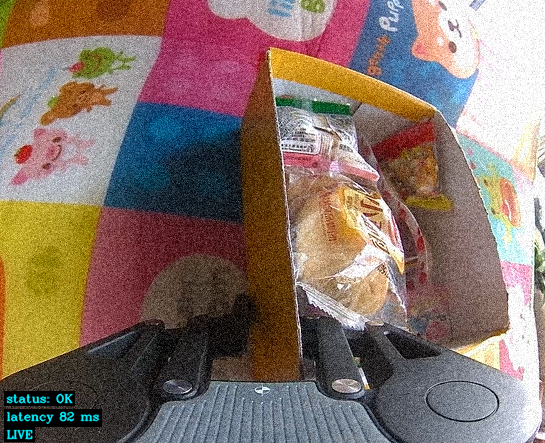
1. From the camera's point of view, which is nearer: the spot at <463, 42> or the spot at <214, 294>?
The spot at <214, 294>.
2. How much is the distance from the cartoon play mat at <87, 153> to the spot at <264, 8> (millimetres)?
209 mm.
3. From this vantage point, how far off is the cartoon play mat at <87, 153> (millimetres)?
183 mm.
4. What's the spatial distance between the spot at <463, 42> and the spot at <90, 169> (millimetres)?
429 mm.
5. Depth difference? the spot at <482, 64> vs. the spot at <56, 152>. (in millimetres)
104 mm.
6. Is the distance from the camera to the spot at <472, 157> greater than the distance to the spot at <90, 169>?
Yes.
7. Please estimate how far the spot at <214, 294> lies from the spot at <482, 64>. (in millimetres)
436 mm.
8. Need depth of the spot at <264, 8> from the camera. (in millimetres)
226 mm.
